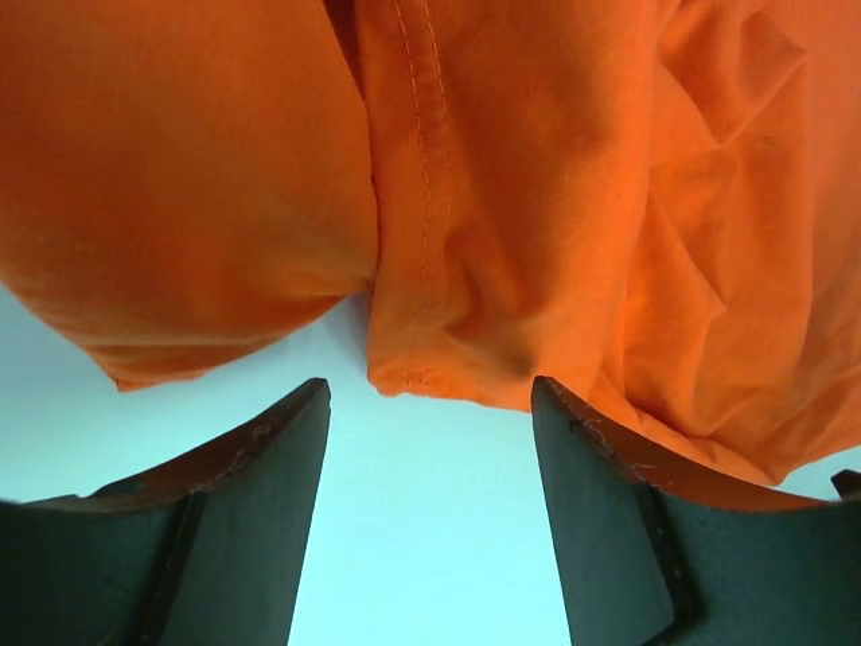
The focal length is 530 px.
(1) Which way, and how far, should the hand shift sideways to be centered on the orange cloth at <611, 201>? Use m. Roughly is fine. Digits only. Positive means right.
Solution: 0.04
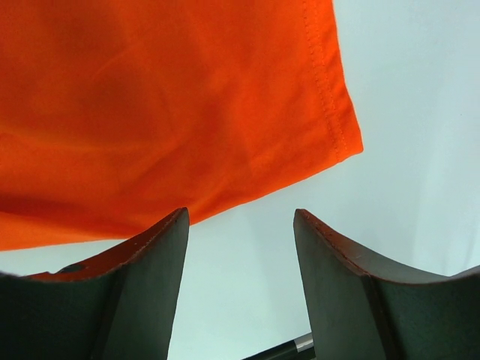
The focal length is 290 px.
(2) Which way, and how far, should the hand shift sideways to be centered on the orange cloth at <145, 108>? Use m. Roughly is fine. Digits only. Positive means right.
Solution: -0.05
